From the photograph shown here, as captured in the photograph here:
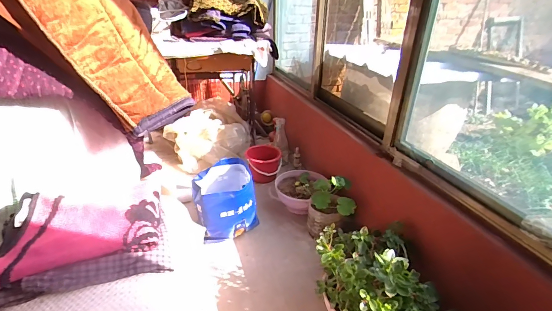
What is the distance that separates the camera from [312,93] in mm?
2007

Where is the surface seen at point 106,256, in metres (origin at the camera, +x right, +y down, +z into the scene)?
(-0.283, 0.169, 0.503)

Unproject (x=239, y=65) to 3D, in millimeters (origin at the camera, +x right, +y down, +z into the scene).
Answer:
(-255, -619, 2147)

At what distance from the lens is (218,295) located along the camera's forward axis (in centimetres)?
111.7

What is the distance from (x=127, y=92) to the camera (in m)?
0.590

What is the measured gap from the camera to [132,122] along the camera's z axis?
58.4 cm

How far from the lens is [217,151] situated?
2034mm

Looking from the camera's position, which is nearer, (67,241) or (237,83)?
(67,241)

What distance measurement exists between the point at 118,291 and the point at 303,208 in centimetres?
112.3

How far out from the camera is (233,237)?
1425mm

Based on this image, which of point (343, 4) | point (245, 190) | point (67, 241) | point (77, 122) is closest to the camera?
point (67, 241)

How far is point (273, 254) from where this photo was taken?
1.403 meters

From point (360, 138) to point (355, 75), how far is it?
0.649 meters

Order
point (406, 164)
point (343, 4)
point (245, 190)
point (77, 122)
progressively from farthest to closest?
point (343, 4)
point (245, 190)
point (406, 164)
point (77, 122)

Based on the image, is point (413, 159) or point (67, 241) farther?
point (413, 159)

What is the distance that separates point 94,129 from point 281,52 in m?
2.369

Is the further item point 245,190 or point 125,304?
point 245,190

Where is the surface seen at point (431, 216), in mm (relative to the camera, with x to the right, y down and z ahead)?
(573, 226, 1156)

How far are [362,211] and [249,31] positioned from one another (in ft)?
4.128

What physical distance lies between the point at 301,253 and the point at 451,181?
2.326 feet

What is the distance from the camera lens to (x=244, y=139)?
228.9 cm

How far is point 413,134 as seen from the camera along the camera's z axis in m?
1.841

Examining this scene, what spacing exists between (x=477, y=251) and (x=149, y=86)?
109.8cm
